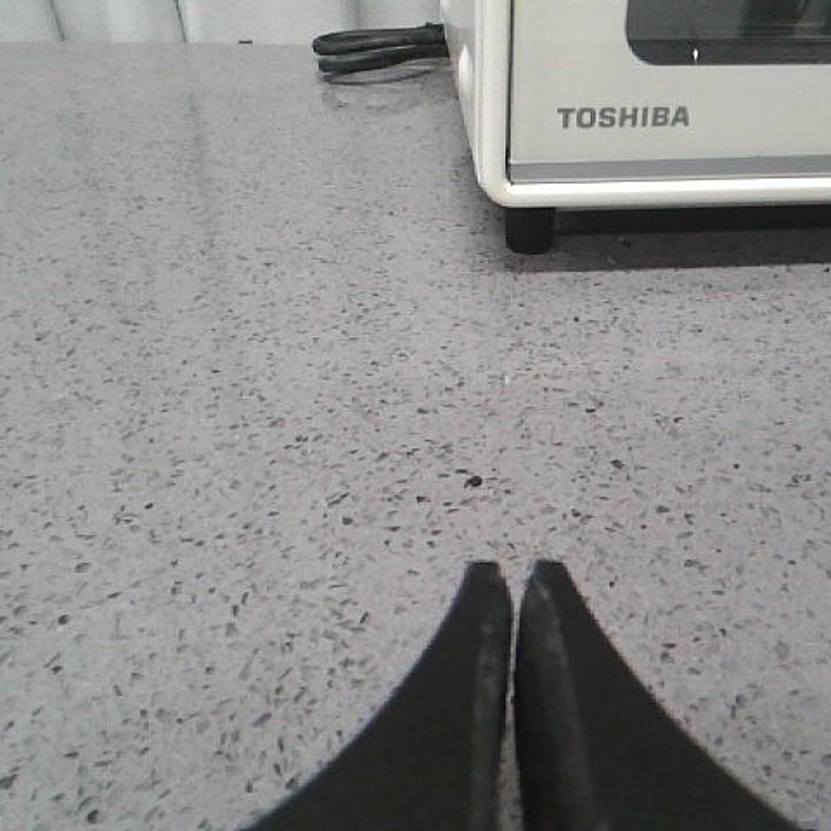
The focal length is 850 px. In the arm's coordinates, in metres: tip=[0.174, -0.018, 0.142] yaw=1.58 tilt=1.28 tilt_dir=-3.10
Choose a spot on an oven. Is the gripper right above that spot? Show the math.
Oven: pixel (776, 123)
Spot straight below the gripper: (529, 771)
Offset right in the image ≈ 0.079 m
Offset up in the image ≈ 0.179 m
Image right, in the arm's axes = (cos(yaw), sin(yaw)) = (cos(1.58), sin(1.58)) = (-0.009, 1.000)
Image up, in the arm's axes = (-sin(yaw), cos(yaw)) = (-1.000, -0.009)
Move = offset right × image right + offset up × image up = 0.079 × (-0.009, 1.000) + 0.179 × (-1.000, -0.009) = (-0.180, 0.077) m
Goal = tip + move = (0.174, -0.018) + (-0.180, 0.077) = (-0.006, 0.059) m
Length of the move = √((-0.180)² + 0.077²) = 0.196 m
Lined up (within 0.02 m)? 0.196 ≥ 0.02, so no
